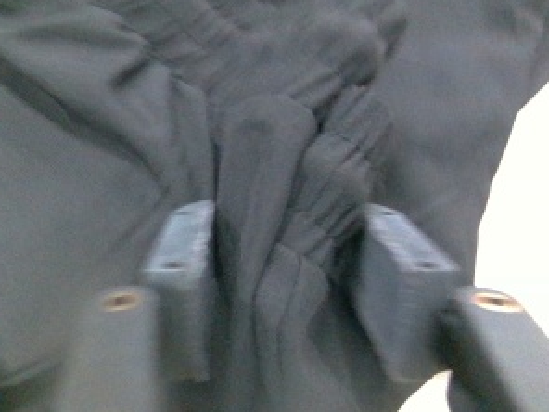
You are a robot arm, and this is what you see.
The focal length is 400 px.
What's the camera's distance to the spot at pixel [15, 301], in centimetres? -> 11.5
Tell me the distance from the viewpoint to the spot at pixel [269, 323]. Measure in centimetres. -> 9.1
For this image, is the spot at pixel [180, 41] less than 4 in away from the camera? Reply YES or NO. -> NO
